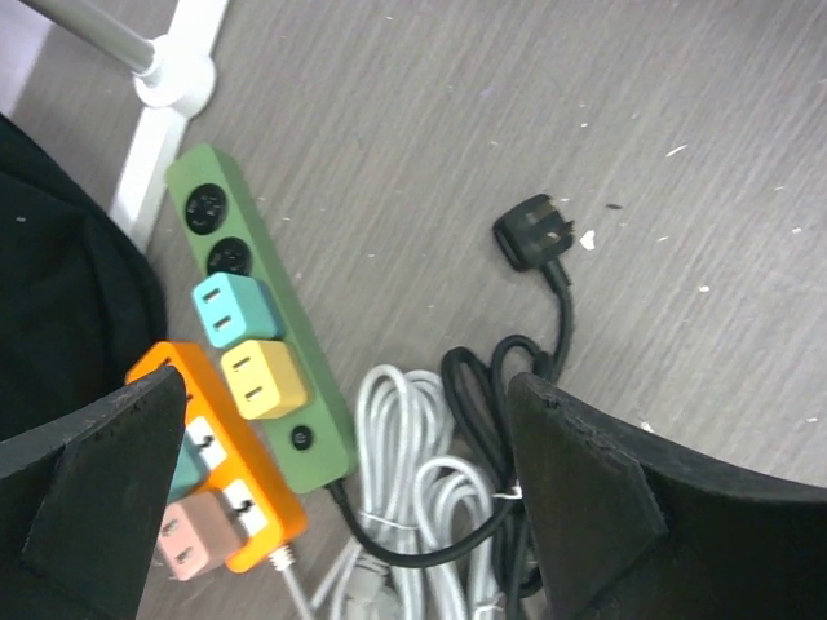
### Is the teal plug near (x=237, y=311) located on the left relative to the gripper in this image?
Yes.

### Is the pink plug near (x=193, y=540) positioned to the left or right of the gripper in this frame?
The pink plug near (x=193, y=540)? left.

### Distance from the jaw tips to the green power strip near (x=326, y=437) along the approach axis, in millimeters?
75 mm ahead.

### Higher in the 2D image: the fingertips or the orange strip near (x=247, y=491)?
The fingertips are higher in the 2D image.

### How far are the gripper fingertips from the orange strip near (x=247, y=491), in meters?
Around 0.228 m to the orange strip near (x=247, y=491).

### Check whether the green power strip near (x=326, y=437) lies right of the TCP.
No.

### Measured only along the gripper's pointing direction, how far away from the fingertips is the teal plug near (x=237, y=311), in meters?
Roughly 0.117 m ahead of the tips.

